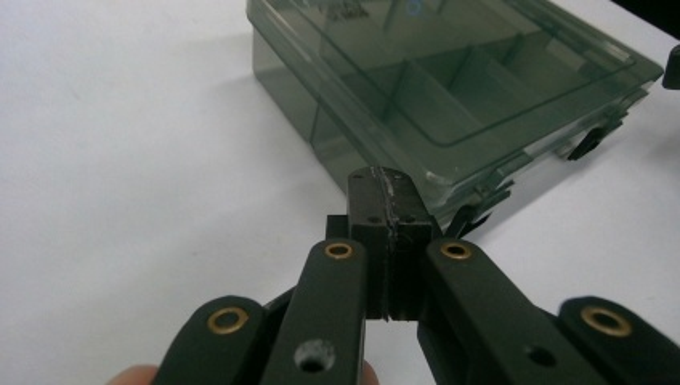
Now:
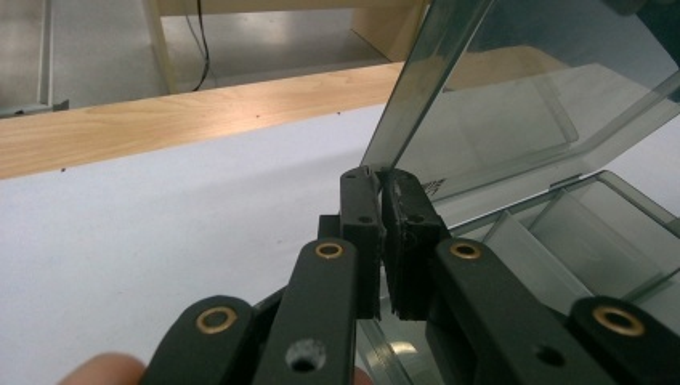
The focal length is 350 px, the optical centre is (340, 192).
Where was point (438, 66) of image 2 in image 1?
out of view
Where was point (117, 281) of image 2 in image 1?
[20, 23]
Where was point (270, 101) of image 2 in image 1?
out of view
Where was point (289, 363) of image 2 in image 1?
on the gripper
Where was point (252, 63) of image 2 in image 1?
out of view
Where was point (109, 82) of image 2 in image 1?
out of view
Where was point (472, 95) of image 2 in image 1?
out of view
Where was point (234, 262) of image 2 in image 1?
[148, 25]
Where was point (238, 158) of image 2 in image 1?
out of view
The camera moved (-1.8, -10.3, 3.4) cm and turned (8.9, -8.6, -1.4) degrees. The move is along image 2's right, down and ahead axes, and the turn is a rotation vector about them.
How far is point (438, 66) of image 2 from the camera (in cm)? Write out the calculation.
Same point in image 1: out of view, so can't triangulate
Depth ≈ 9.2 cm
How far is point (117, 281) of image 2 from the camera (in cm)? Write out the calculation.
Same point in image 1: (20, 23)
Lens distortion: small
Corrected for the turn = (20, 23) rotated by (-8.9, 8.6, 1.4) degrees = (122, 94)
Parallax in y = 94 - 281 = -187 px
Pixels from centre = 94 - 192 = -98 px
Depth = (focal length * move down - pixels from centre * move ahead) / parallax = (350 * (-10.3) - (-98) * 3.4) / (-187) = (-3605 - (-333.2)) / (-187) = -3271.8 / (-187) = 17.5 cm
